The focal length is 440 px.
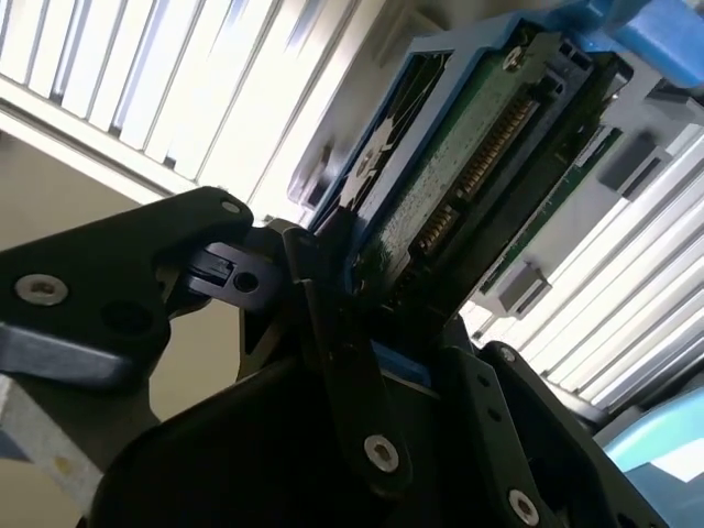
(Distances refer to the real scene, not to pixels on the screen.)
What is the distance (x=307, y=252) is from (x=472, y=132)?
0.051 meters

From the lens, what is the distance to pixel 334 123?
0.936 feet

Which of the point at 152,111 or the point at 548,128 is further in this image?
the point at 152,111

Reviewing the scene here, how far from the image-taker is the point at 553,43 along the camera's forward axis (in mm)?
91

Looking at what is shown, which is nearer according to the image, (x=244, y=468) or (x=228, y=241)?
(x=244, y=468)

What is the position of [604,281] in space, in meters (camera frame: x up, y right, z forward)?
(-0.016, 0.201, 0.342)

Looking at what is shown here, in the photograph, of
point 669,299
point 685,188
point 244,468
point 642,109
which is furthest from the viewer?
point 669,299

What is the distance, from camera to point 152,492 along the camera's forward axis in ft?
0.180

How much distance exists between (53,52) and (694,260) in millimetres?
477

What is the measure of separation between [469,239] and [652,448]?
391 millimetres

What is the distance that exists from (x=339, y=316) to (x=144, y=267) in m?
0.039

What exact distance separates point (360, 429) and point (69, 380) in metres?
0.044

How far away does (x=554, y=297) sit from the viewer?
1.149ft

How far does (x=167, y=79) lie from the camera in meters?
0.280

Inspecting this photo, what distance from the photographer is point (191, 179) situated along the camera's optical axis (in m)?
0.312

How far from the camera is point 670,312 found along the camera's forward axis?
35.5 cm

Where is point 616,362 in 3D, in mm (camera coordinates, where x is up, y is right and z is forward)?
(-89, 234, 379)

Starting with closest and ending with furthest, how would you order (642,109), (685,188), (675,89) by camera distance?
(675,89) < (642,109) < (685,188)

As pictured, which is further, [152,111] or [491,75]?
[152,111]

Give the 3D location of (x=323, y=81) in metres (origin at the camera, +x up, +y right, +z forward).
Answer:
(0.114, -0.017, 0.277)

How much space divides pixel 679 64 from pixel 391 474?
87 millimetres

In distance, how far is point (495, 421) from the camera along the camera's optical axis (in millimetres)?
86

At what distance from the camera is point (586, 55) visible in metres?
0.090
